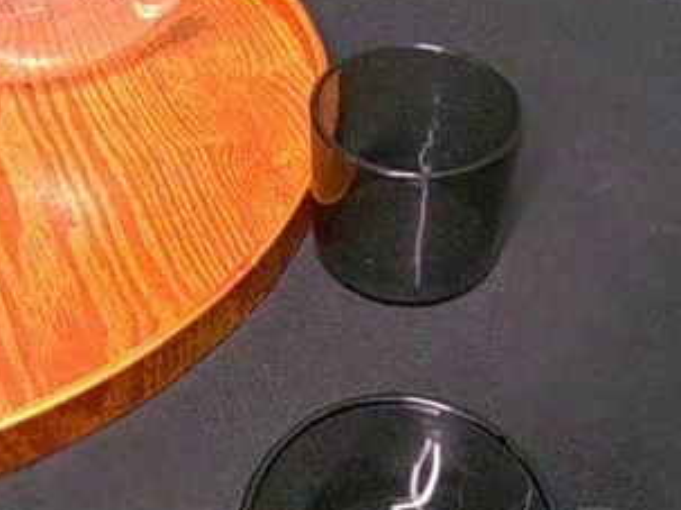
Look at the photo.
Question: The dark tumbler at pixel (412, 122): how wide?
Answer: I'd say 61 mm.

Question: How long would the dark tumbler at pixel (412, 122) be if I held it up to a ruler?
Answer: Looks like 86 mm.

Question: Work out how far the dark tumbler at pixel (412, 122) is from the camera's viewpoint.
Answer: 313 mm from the camera.

